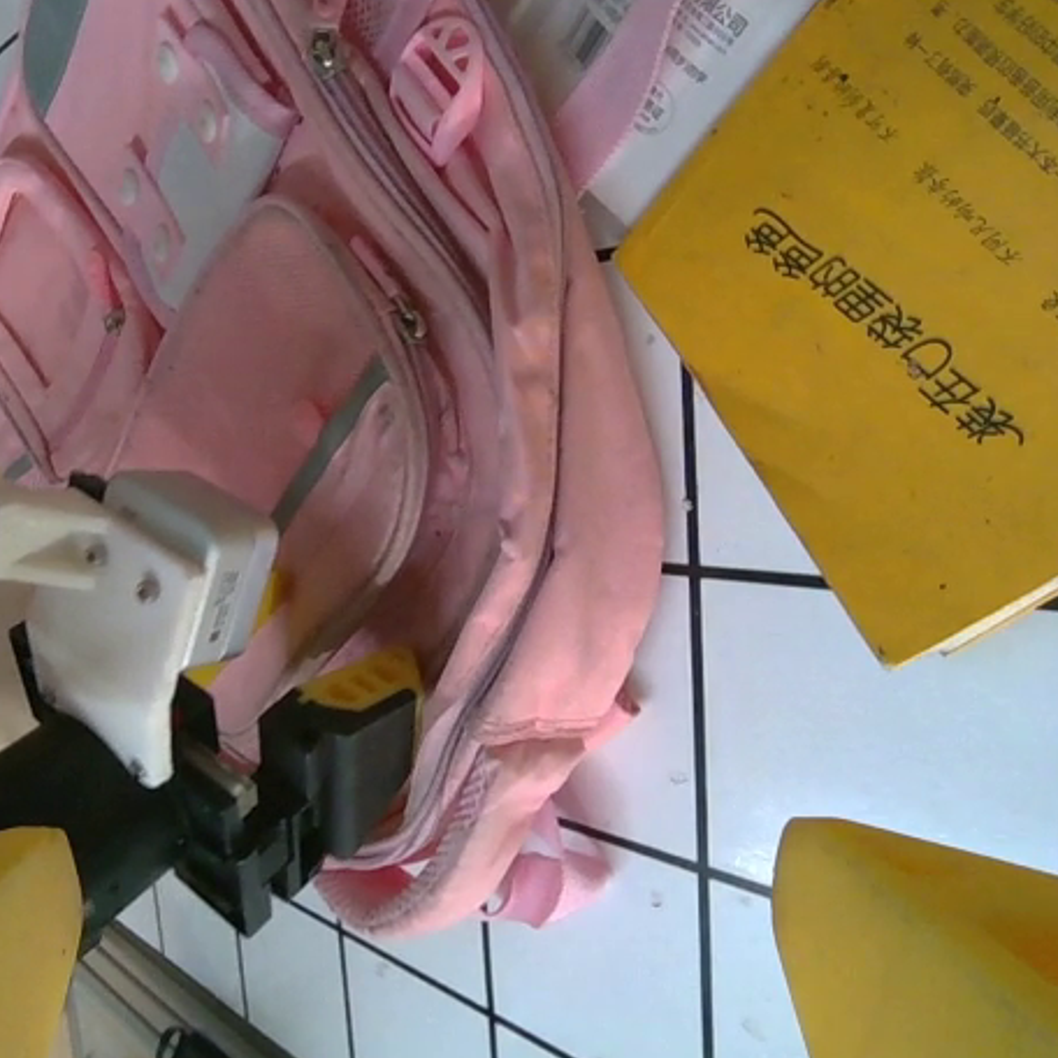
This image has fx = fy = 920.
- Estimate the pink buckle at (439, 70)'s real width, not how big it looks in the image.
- 3.1 cm
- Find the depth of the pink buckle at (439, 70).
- 27.6 cm
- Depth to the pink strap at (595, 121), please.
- 27.3 cm
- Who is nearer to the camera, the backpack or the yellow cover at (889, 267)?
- the yellow cover
